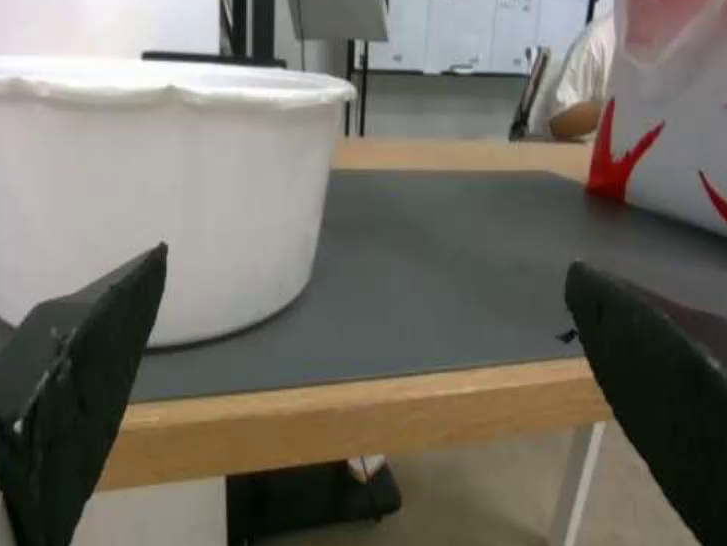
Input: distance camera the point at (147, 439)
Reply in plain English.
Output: About 0.7 feet.
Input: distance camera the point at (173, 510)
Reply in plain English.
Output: About 3.3 feet.
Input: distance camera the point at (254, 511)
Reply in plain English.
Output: About 4.0 feet.
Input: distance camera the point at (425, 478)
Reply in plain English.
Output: About 4.8 feet.
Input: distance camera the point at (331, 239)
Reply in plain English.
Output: About 1.4 feet.
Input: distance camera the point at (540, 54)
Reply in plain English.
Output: About 7.4 feet.
